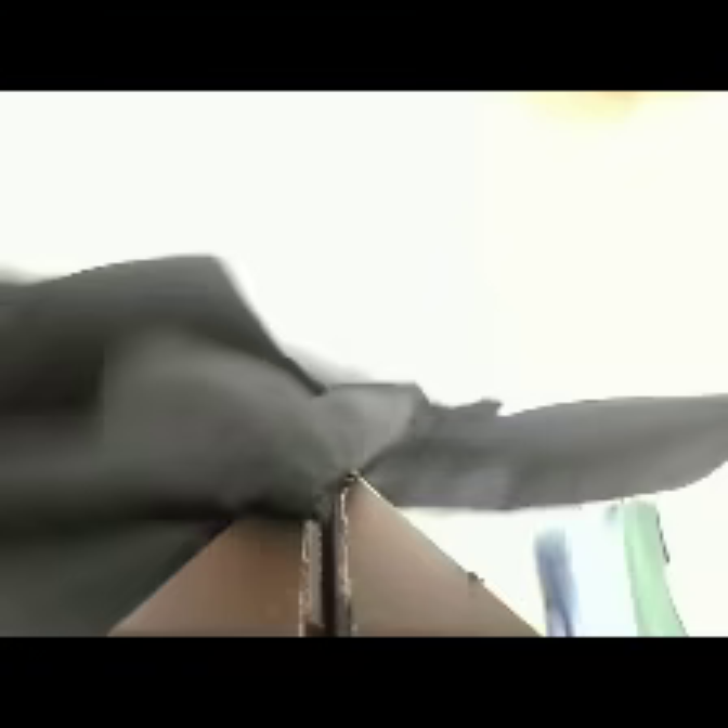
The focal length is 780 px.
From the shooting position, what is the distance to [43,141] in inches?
19.72

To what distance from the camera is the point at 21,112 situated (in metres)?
0.490

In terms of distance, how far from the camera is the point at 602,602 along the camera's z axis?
95.0cm

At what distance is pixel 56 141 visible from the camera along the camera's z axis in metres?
0.508
